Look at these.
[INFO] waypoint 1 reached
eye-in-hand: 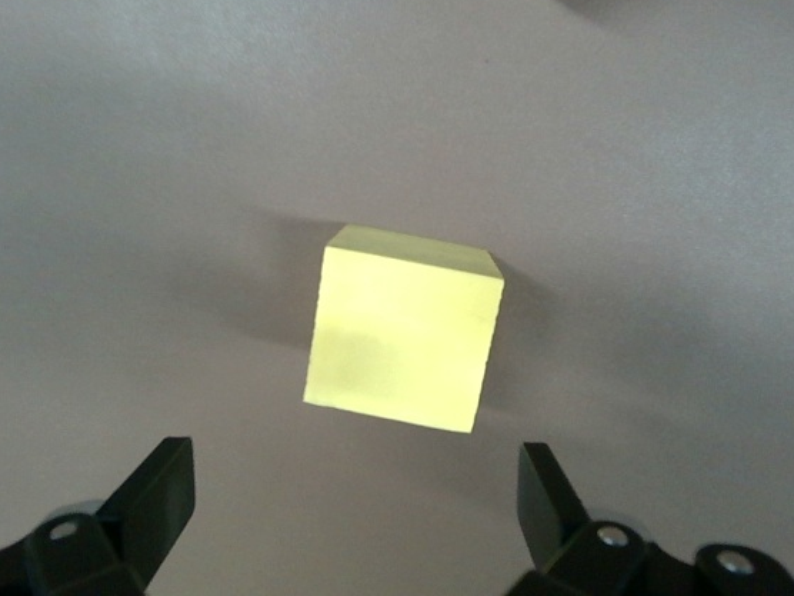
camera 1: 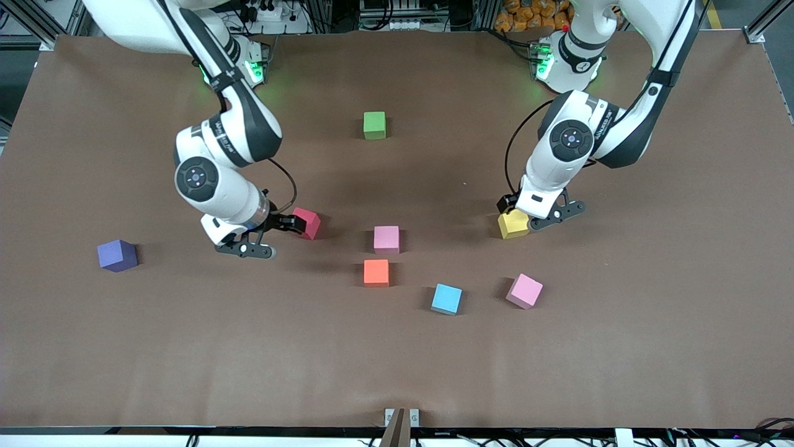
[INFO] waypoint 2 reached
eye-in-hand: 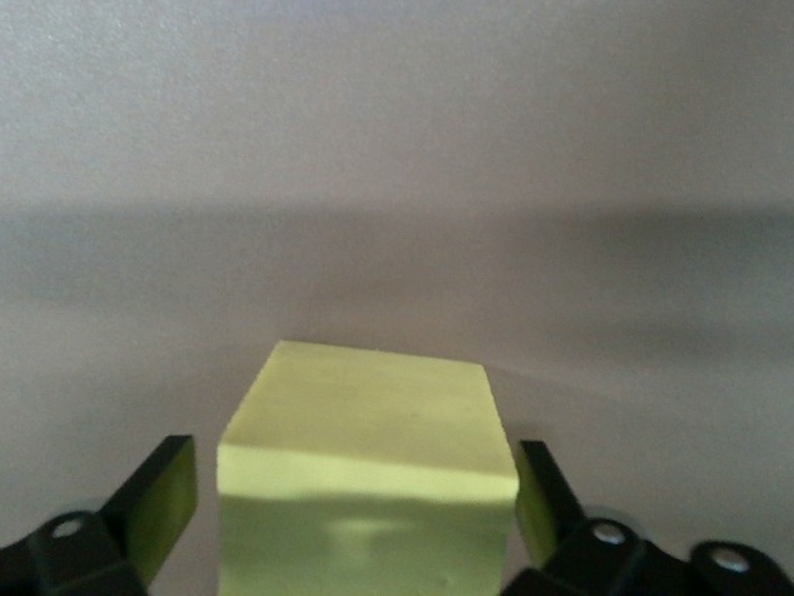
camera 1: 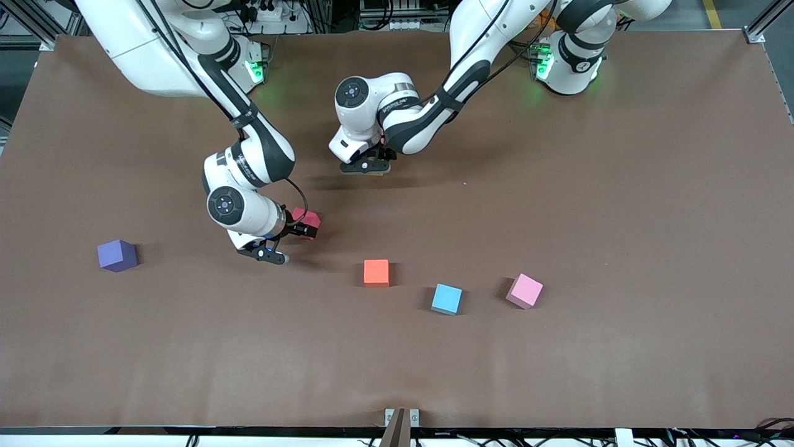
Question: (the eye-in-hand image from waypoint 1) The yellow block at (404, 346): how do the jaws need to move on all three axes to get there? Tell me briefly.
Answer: Head 1.5 cm to the right, 2.8 cm up and 3.7 cm forward.

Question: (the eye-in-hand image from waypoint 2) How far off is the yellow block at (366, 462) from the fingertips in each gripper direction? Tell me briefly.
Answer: The fingertips need to go 0.5 cm to the right, 2.6 cm up and 5.1 cm back.

